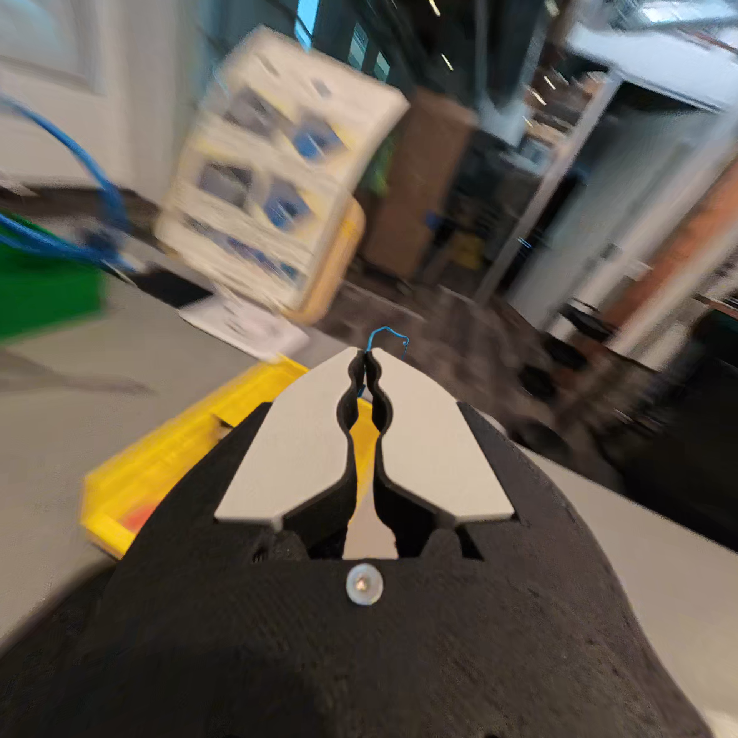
Input: Tell me the distance from the camera to the surface at column 528, row 134.
Output: I'd say 3.96 metres.
Input: What distance separates the surface at column 524, row 302 from the camera?
Output: Roughly 4.36 metres.
Input: Which of these is closer to the viewer: the surface at column 450, row 15 or the surface at column 672, row 294?
Output: Pretty sure it's the surface at column 672, row 294.
